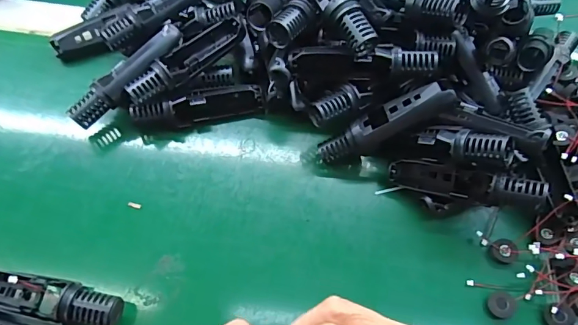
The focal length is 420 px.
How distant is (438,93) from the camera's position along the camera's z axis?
0.343m

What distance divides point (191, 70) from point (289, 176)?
0.130 m

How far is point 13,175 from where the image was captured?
0.375m

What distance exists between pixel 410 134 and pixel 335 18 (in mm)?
121

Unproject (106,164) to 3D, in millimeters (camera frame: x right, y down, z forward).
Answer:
(-166, 1, 384)

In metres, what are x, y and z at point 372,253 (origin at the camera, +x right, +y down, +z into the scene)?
(0.071, 0.078, 0.362)

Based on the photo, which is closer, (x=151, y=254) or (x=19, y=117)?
(x=151, y=254)

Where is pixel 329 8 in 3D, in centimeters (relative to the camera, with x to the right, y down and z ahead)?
(3.2, -12.3, 33.7)

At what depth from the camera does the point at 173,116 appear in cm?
38.2

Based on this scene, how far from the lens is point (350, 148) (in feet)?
1.212

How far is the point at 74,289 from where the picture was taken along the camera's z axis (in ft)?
1.034

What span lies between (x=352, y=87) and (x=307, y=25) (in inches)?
2.56

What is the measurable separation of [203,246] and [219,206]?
37 mm

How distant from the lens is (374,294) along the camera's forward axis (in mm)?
347

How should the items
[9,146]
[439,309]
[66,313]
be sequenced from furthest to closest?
1. [9,146]
2. [439,309]
3. [66,313]

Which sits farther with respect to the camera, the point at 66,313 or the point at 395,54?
the point at 395,54

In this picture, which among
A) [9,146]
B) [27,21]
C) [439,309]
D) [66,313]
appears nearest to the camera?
[66,313]

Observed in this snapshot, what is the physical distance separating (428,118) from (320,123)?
0.092m

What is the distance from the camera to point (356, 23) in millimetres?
334

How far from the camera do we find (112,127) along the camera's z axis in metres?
0.425

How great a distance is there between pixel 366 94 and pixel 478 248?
0.166m

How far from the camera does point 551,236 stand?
368 millimetres

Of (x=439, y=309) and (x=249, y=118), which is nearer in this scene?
(x=439, y=309)
